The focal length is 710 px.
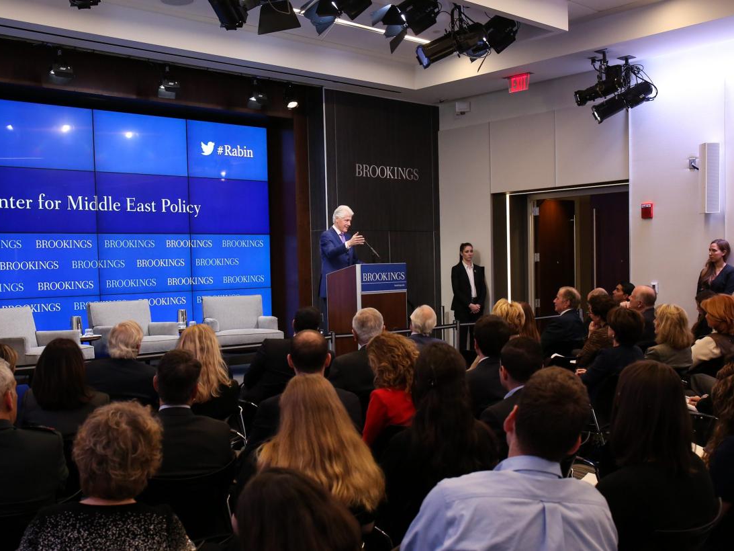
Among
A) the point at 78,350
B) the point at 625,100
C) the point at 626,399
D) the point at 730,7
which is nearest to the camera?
the point at 626,399

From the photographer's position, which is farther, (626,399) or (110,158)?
(110,158)

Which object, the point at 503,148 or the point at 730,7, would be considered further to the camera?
the point at 503,148

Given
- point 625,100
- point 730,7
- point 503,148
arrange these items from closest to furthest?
point 730,7 → point 625,100 → point 503,148

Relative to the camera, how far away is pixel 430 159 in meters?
10.7

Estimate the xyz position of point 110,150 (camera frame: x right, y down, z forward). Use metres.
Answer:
(-3.10, -1.51, 8.36)

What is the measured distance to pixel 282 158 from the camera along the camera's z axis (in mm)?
9635

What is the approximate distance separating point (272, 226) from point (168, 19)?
3221 mm

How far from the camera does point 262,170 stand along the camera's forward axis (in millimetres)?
9649

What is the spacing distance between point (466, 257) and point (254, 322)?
10.2 feet

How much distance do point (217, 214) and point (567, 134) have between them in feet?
15.4

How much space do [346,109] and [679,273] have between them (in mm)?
4651

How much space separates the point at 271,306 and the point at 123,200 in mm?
2483

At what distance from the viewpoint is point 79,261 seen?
26.7ft

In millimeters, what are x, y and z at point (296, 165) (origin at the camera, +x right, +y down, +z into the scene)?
(-948, -1471, 9421)

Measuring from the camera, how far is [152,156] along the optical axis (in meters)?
8.68

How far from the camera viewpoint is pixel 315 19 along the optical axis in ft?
20.5

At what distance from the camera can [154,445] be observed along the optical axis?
1912mm

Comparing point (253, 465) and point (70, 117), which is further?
point (70, 117)

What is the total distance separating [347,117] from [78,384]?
715cm

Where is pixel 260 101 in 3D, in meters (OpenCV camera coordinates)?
(-1.34, -2.18, 8.79)

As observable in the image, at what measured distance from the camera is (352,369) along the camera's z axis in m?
3.75

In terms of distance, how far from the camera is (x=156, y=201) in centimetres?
872
